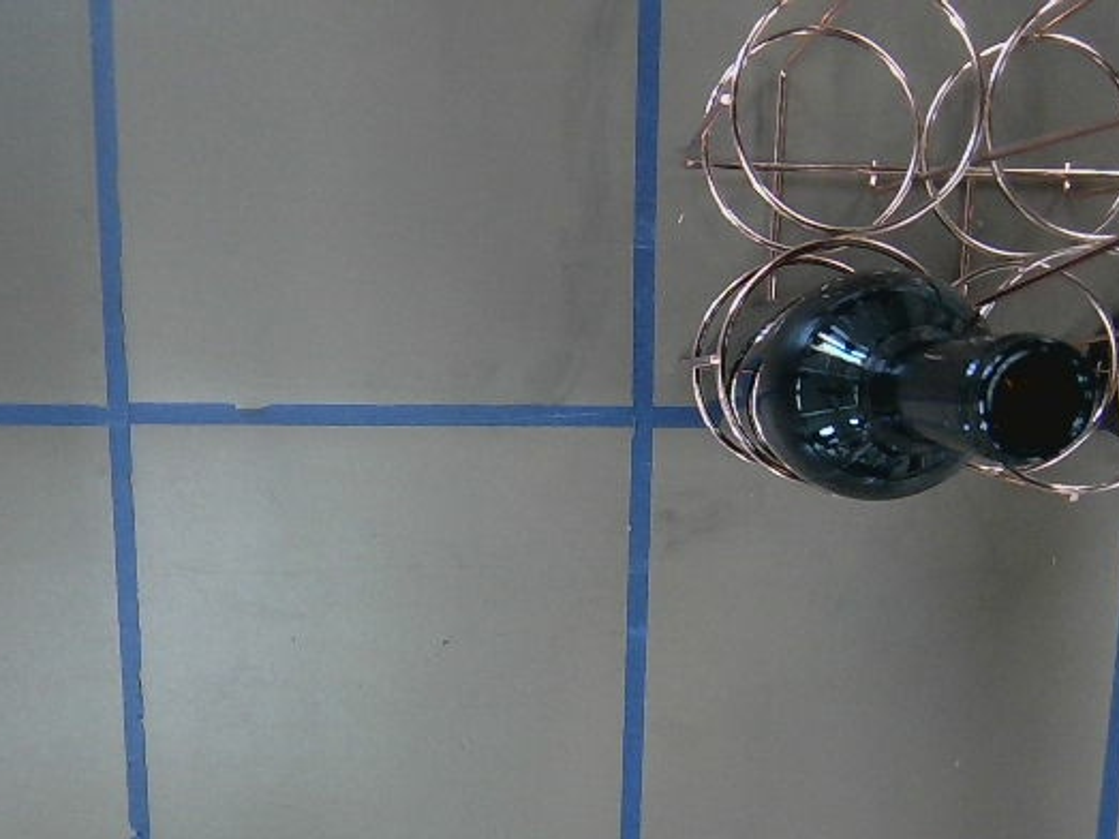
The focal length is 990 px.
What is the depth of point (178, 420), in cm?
46.1
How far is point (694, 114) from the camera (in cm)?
44.1
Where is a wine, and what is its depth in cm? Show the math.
Position in the image: (874, 384)
Edges: (883, 273), (939, 480)
Span in the image = sqrt((939 - 883)^2 + (480 - 273)^2) = 214 px
Physical span ≈ 6.4 cm
Distance = focal length * physical span / span in the image = 990 * 6.4 / 214 = 29.6 cm
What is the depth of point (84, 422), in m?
0.461
